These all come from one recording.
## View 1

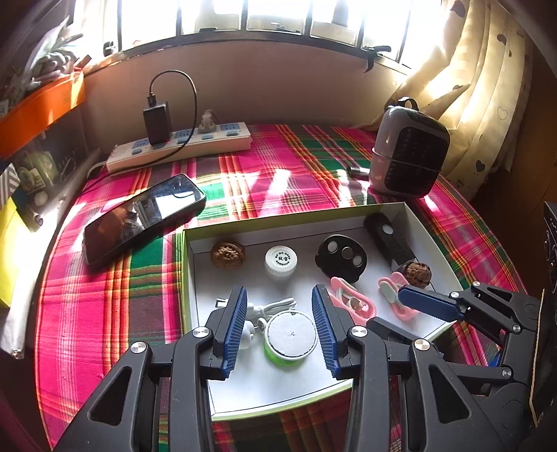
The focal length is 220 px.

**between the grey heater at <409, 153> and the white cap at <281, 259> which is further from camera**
the grey heater

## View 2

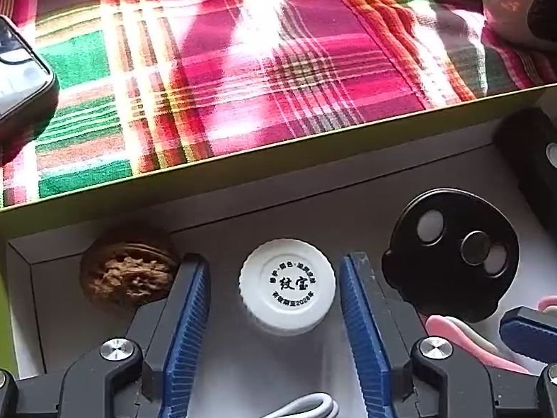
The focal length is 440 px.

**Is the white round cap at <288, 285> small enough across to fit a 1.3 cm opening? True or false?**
false

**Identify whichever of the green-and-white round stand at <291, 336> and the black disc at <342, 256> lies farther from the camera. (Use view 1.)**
the black disc

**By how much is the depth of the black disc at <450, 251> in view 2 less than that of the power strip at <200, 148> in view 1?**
18.0 cm

